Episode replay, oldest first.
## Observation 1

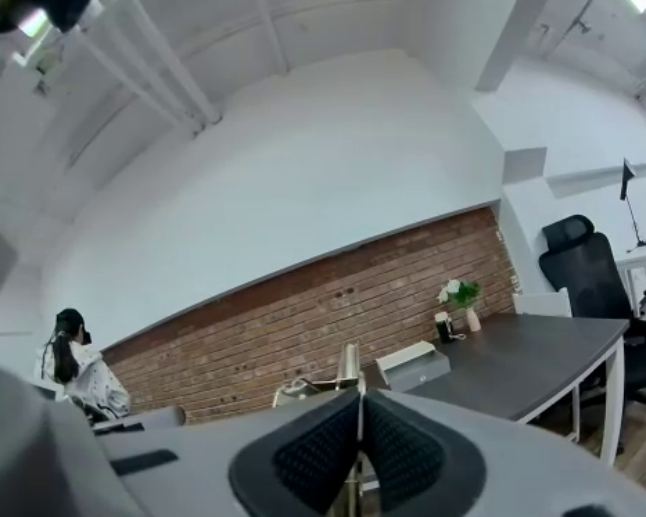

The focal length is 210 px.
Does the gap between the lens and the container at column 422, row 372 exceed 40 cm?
Yes
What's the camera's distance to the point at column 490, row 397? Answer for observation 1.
35.0 cm
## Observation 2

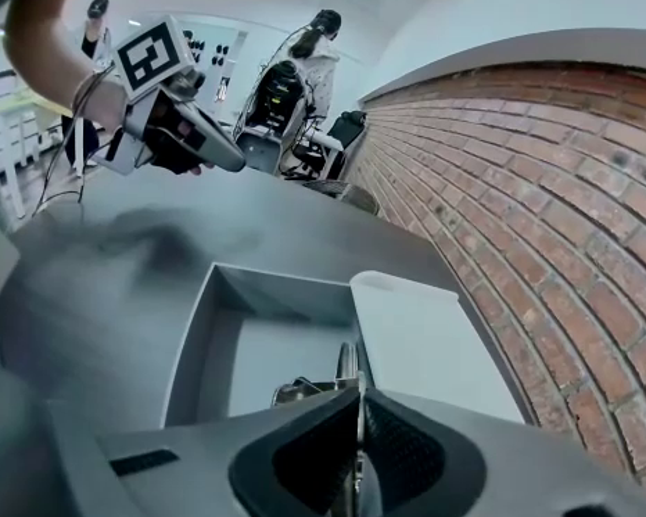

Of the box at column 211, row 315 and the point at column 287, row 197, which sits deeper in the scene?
The point at column 287, row 197
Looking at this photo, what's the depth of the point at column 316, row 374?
16.9 cm
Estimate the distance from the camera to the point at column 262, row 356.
16.9 cm
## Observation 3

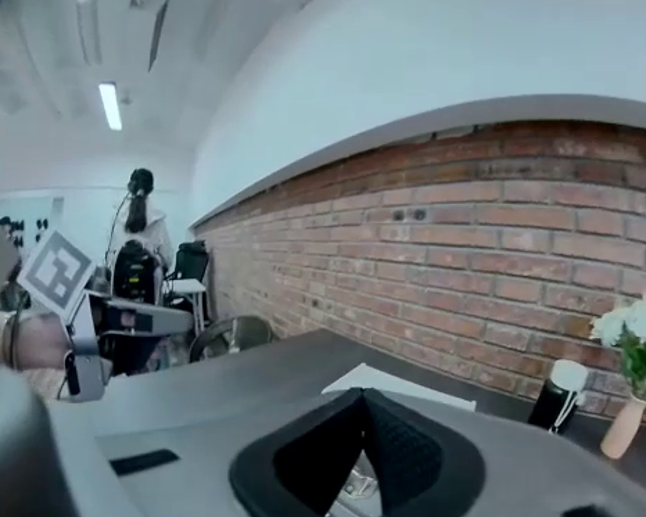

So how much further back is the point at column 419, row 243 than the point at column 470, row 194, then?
11.0 cm
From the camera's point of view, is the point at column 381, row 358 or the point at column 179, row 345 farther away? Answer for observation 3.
The point at column 179, row 345
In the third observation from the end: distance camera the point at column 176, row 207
141.2 cm
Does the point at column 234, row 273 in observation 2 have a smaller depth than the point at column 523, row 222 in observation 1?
Yes
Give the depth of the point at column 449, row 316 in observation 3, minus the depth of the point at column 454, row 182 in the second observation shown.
-12.6 cm
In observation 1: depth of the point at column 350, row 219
113.1 cm
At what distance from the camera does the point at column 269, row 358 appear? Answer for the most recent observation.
58.5 cm
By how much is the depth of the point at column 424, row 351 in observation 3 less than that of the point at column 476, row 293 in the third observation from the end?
33.9 cm
